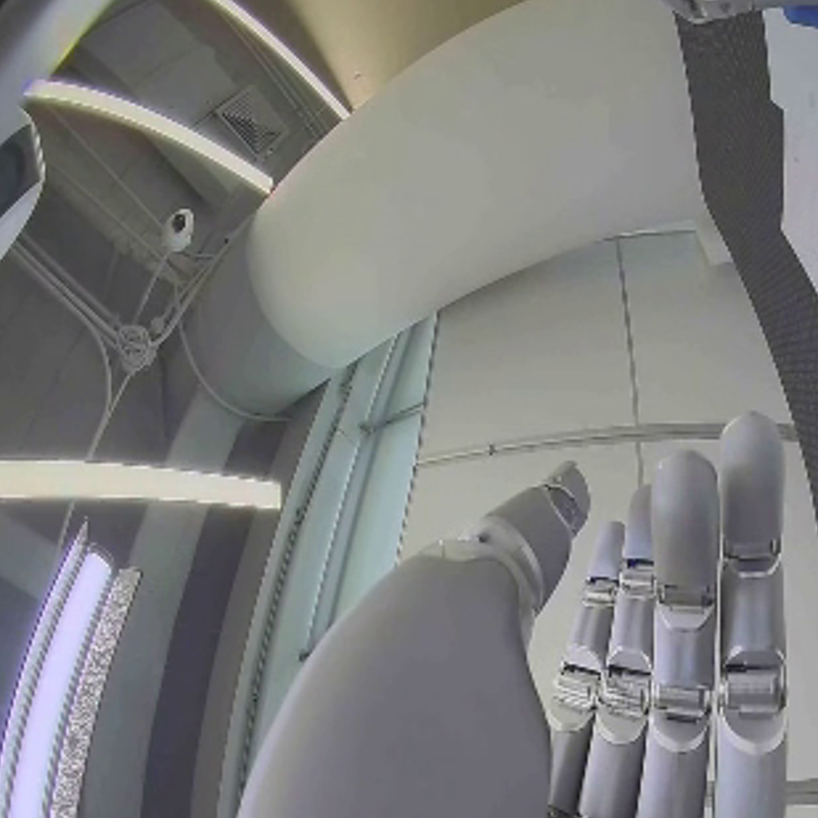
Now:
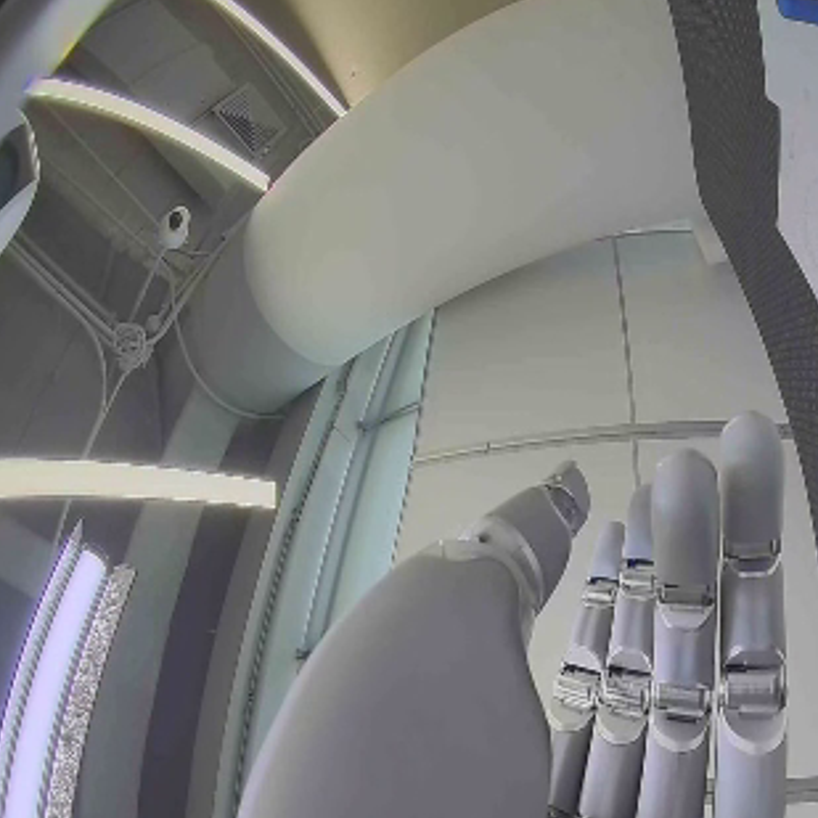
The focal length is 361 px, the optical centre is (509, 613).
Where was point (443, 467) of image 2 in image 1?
[447, 468]
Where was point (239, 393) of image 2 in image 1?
[243, 394]
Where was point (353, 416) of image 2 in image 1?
[356, 418]
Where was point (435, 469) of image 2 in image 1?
[437, 471]
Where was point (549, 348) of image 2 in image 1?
[552, 349]
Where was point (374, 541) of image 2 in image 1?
[378, 542]
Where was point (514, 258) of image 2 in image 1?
[518, 259]
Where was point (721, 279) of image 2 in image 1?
[725, 280]
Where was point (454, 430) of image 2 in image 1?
[457, 431]
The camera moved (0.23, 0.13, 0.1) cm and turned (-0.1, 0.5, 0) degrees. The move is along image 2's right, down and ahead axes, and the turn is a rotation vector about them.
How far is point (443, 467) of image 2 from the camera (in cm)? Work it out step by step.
Match in image 1: (447, 468)
Lens distortion: too large to triangulate
Estimated depth ≈ 144.4 cm
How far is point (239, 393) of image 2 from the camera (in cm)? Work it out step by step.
Match in image 1: (243, 394)
Lens distortion: too large to triangulate
Estimated depth ≈ 150.5 cm
